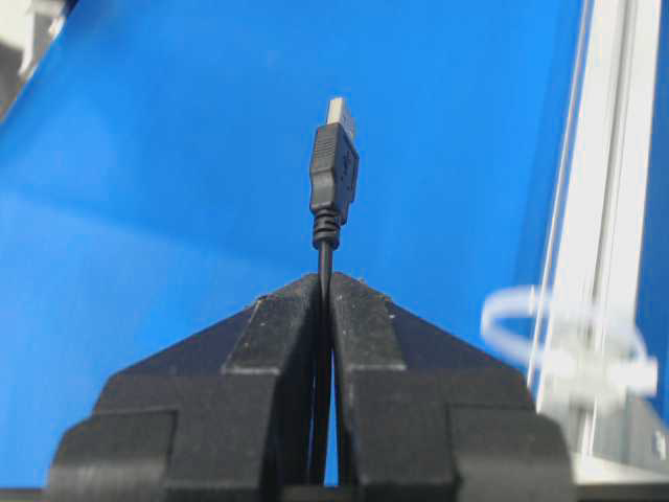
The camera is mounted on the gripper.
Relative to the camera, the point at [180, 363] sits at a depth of 3.3 inches.
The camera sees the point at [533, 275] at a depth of 10.7 inches.
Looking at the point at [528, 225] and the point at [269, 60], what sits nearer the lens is the point at [528, 225].
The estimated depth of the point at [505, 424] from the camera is 2.8 inches.
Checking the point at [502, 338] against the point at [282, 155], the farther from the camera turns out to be the point at [282, 155].
